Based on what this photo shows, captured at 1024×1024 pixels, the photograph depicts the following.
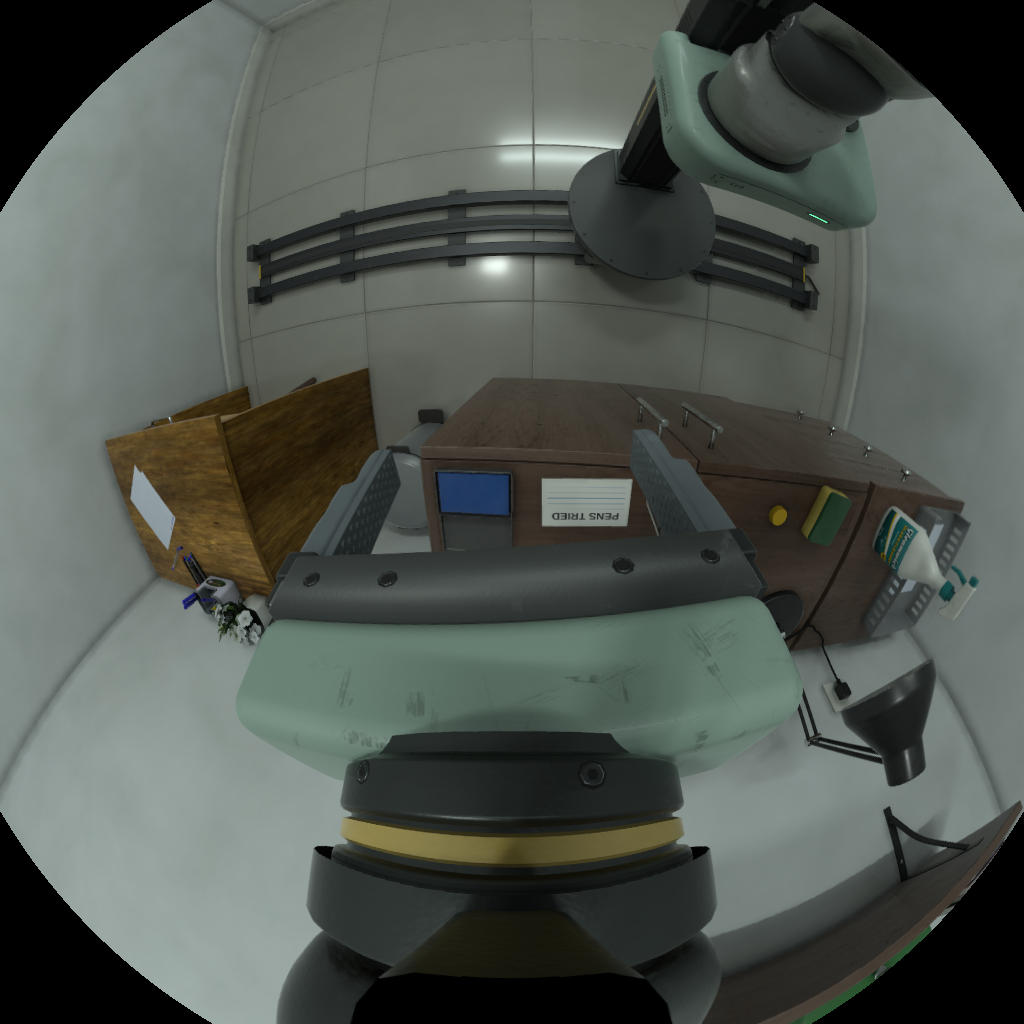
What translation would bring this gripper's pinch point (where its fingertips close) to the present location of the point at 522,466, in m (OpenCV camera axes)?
(0.014, -0.037, 0.326)

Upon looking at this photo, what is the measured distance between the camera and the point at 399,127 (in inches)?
27.36

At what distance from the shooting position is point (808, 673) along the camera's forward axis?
0.588 metres

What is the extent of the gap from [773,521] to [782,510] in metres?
0.024

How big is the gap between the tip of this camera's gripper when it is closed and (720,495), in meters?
0.443

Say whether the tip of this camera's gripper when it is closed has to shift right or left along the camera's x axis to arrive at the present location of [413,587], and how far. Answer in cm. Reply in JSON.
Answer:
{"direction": "left", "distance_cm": 2.1}

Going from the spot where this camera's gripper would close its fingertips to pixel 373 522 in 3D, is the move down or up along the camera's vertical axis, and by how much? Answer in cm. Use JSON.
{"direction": "down", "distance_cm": 3.0}

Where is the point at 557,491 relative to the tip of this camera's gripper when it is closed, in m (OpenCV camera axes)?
(0.064, -0.003, 0.336)

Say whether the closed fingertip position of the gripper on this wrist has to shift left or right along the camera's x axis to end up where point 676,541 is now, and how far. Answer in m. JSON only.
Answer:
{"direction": "right", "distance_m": 0.037}

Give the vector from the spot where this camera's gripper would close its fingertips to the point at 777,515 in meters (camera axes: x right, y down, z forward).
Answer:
(0.426, 0.031, 0.302)

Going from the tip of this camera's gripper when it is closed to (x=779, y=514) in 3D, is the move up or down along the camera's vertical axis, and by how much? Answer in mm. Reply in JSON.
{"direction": "down", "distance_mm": 30}

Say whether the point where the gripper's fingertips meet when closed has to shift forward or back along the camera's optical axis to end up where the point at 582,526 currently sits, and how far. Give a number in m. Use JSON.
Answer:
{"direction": "forward", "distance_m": 0.362}

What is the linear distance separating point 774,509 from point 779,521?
0.023 m

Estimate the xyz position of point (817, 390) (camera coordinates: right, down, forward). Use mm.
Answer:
(1230, -489, 1009)

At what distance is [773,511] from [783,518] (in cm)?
2.4

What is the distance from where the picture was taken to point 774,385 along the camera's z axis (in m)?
1.041

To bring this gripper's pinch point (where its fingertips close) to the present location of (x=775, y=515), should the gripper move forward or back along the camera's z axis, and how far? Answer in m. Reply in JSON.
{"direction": "forward", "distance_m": 0.303}

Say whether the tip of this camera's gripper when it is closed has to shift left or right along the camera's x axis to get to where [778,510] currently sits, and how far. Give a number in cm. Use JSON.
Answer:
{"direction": "right", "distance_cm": 42.5}

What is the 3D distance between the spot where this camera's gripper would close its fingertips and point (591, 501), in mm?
357

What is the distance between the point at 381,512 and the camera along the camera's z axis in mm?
143
